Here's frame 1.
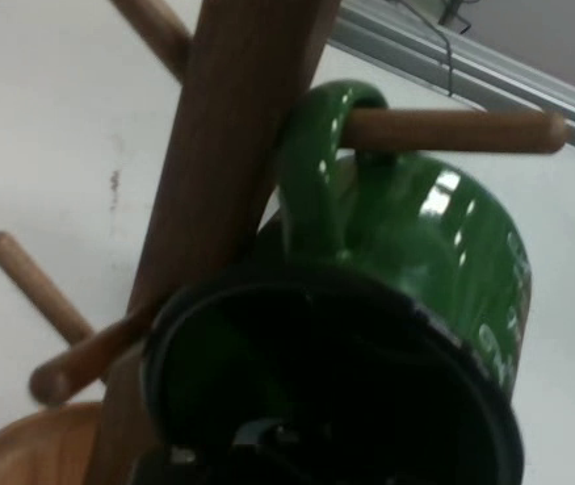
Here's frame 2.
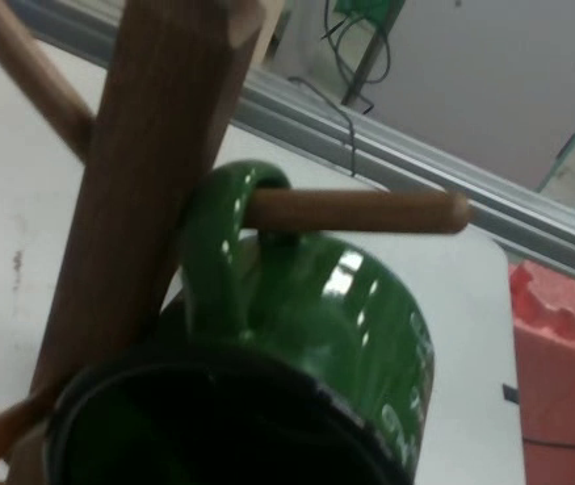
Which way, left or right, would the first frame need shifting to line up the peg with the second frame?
left
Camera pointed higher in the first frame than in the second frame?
no
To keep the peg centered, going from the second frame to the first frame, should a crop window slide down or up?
up
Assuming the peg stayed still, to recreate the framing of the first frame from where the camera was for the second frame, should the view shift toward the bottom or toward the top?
toward the bottom
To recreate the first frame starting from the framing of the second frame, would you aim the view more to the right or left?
left
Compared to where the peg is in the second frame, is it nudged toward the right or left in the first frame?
right
